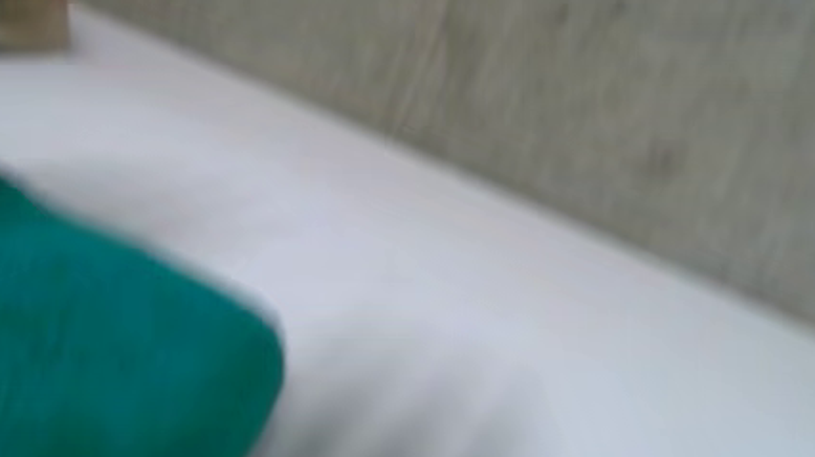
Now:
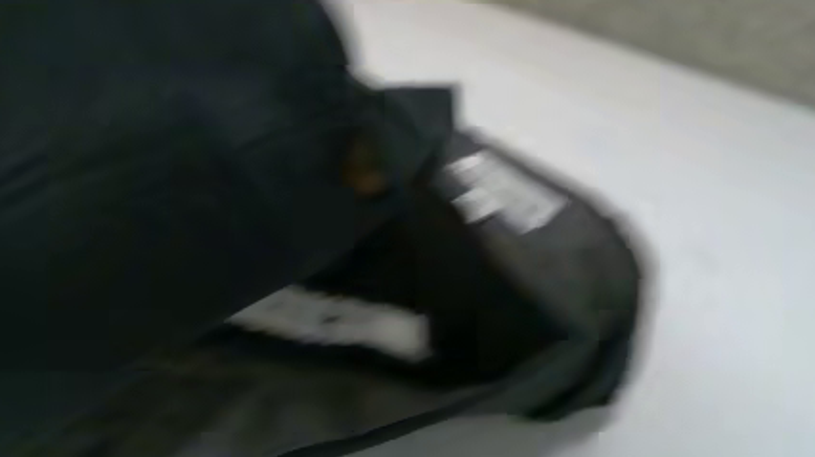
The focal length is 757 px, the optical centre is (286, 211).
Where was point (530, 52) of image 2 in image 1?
[358, 166]
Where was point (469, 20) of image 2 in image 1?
[305, 126]
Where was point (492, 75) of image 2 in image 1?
[307, 188]
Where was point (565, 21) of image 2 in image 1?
[404, 137]
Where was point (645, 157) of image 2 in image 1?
[445, 292]
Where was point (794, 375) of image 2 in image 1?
out of view
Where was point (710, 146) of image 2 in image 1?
[519, 282]
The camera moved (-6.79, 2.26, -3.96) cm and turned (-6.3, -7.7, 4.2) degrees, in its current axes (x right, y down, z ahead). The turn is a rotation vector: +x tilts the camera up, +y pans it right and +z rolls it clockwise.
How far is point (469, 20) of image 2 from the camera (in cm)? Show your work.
Match in image 1: (305, 126)
Lens distortion: small
Corrected for the turn = (305, 126) rotated by (6.3, 7.7, -4.2) degrees = (399, 34)
Parallax in x = 399 - 469 = -70 px
Pixels from centre = 399 - 286 = 113 px
Depth = (focal length × move right - pixels from centre × move ahead) / parallax = (757 × (-6.79) - 113 × (-3.96)) / (-70) = (-5140.03 - (-447.48)) / (-70) = -4692.55 / (-70) = 67.0 cm
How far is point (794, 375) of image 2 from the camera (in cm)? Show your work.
Match in image 1: out of view, so can't triangulate
Estimated depth ≈ 28.0 cm
